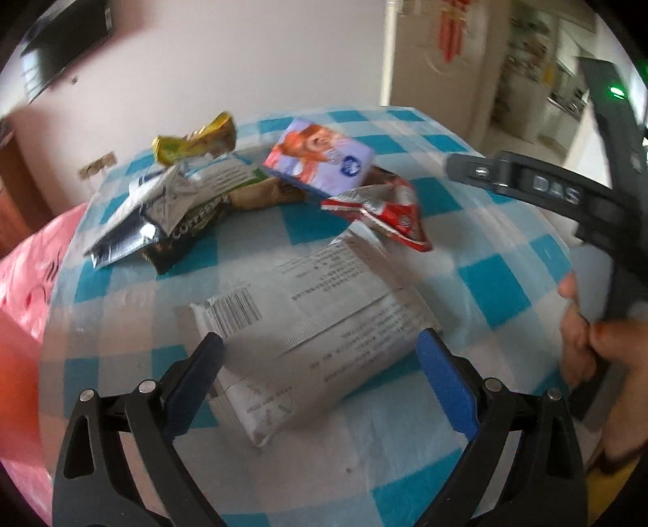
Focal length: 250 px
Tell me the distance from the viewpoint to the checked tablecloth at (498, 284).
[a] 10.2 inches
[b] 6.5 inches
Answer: b
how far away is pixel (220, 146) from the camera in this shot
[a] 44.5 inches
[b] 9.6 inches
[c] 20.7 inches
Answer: b
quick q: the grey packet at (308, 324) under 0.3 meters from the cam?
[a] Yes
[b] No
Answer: a
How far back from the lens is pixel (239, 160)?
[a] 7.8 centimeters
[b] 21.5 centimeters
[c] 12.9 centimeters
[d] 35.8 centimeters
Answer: b
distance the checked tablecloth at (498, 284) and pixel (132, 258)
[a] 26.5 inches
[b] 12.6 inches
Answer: b
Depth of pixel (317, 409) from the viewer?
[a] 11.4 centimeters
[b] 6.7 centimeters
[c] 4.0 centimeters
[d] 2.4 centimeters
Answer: a
